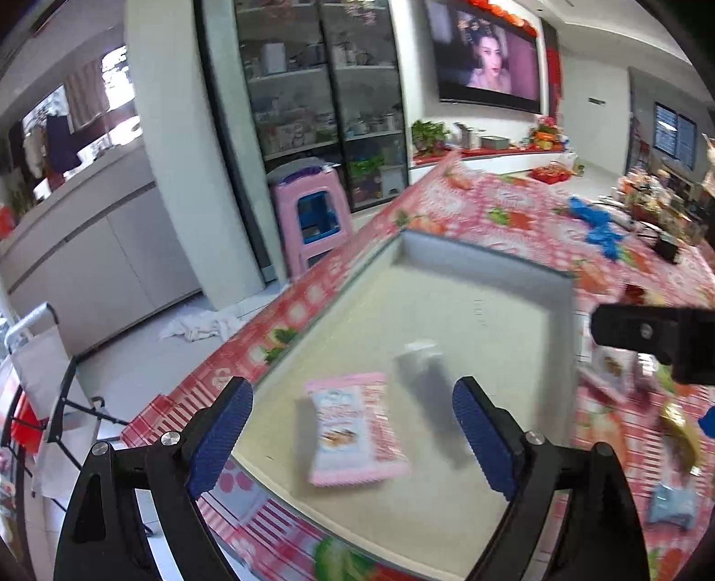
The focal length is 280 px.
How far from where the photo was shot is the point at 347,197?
5.288ft

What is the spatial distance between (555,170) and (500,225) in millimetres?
3084

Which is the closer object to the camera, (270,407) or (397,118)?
(270,407)

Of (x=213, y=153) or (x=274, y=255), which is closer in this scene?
(x=213, y=153)

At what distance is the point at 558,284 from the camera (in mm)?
238

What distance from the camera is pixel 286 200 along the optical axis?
3.528ft

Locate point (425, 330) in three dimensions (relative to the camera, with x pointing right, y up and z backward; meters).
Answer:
(0.061, -0.035, -0.242)

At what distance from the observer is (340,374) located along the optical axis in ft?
0.702

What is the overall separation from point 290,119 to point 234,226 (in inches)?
27.15

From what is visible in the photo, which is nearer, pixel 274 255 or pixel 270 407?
pixel 270 407

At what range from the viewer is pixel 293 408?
0.192 meters

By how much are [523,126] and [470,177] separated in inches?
114.54

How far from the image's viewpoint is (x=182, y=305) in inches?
46.98

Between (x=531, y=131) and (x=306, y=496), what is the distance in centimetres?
369.2

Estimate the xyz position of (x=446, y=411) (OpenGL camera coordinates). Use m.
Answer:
(0.064, -0.085, -0.178)

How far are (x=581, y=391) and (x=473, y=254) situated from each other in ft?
0.591

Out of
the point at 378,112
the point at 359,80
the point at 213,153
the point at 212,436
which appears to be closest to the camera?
the point at 212,436

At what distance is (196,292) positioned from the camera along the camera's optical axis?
3.913 feet

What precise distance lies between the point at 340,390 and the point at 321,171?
3.530 feet

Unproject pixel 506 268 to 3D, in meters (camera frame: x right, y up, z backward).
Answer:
(0.159, 0.025, -0.267)

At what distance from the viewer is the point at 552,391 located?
0.574 ft

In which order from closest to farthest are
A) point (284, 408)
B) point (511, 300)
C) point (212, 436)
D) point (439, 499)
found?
1. point (212, 436)
2. point (439, 499)
3. point (284, 408)
4. point (511, 300)

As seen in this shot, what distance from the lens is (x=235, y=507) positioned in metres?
0.131
